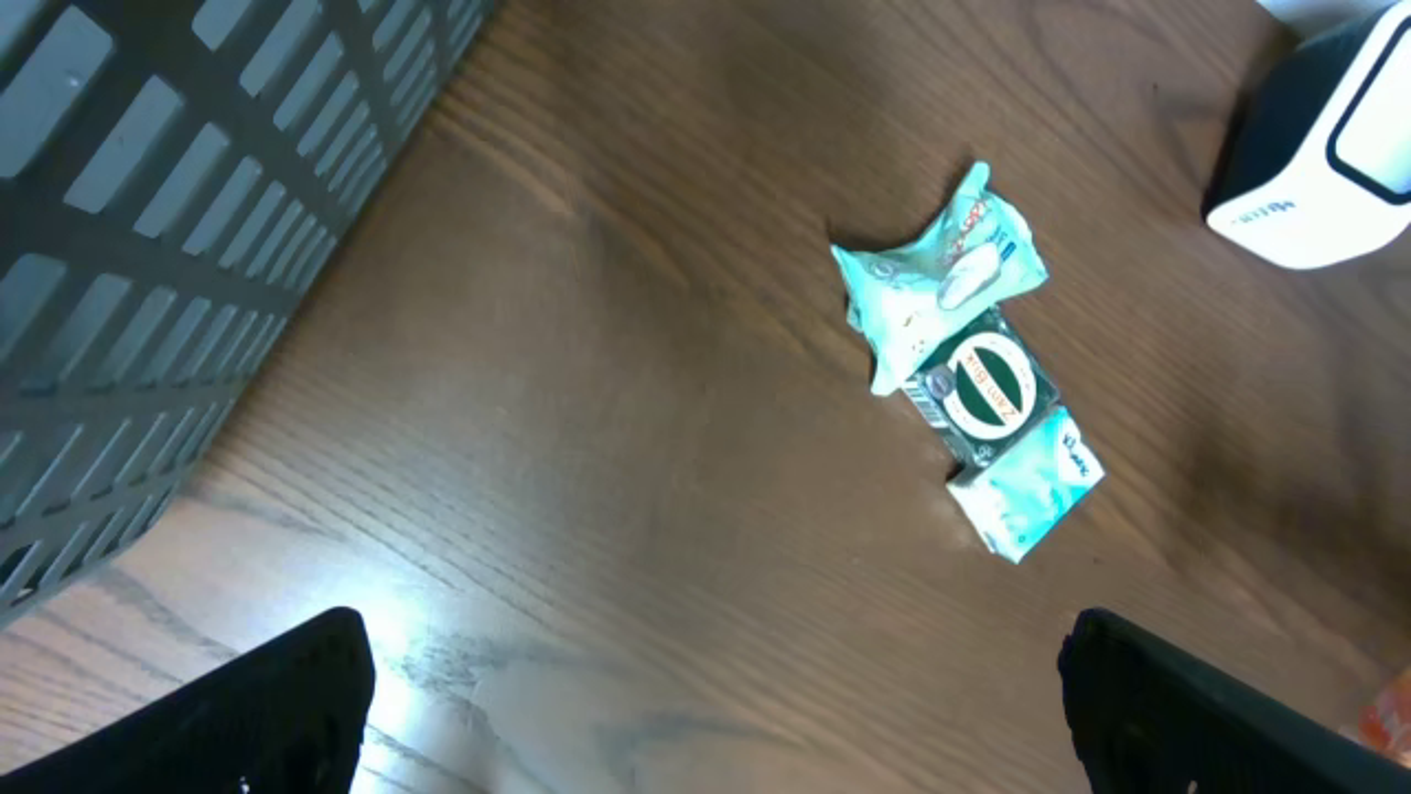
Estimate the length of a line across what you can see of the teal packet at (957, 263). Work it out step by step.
Real size ≈ 10.8 cm
Opposite edges: (852, 325), (1027, 223)
Size in pixels = √((1027 − 852)² + (325 − 223)²) = 203 px
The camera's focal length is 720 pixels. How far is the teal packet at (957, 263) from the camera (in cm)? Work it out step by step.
Depth = focal length × real size / size in pixels = 720 × 10.8 / 203 = 38.3 cm
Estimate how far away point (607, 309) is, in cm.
35.2
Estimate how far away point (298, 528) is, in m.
0.32
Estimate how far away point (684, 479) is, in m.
0.36
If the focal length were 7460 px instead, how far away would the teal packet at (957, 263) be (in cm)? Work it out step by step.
Depth = focal length × real size / size in pixels = 7460 × 10.8 / 203 = 396.9 cm
